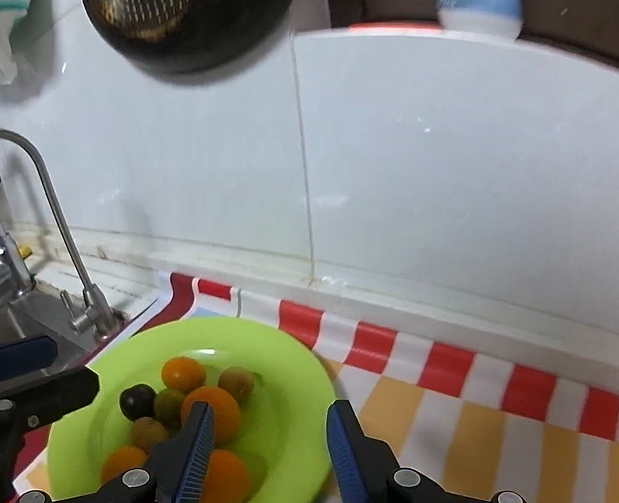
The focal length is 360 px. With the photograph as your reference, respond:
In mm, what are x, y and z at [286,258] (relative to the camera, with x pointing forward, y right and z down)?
(317, -20, 6)

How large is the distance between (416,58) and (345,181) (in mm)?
104

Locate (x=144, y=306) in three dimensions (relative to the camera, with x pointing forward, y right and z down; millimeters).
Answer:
(368, -184, 57)

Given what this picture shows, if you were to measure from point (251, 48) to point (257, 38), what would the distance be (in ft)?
0.038

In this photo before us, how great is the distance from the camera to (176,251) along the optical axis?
37.3cm

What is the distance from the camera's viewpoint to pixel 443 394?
0.798 feet

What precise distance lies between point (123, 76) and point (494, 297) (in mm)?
377

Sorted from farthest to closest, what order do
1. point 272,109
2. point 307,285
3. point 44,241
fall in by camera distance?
point 44,241 → point 307,285 → point 272,109

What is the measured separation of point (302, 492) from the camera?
0.166 m

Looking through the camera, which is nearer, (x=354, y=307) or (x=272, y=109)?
(x=272, y=109)

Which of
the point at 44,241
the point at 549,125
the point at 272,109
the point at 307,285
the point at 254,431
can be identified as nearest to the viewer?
the point at 549,125

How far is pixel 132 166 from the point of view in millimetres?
343

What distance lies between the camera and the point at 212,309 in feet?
1.137

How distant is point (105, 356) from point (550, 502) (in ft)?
1.204

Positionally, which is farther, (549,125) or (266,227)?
(266,227)

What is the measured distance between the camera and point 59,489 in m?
0.153

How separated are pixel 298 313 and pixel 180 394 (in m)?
0.123

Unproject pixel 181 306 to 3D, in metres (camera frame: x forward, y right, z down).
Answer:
(0.357, -0.134, 0.056)

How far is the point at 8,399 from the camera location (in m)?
0.084

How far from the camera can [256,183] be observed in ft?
0.959

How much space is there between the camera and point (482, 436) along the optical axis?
0.206 metres

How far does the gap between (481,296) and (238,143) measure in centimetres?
22.3

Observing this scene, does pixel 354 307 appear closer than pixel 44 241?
Yes
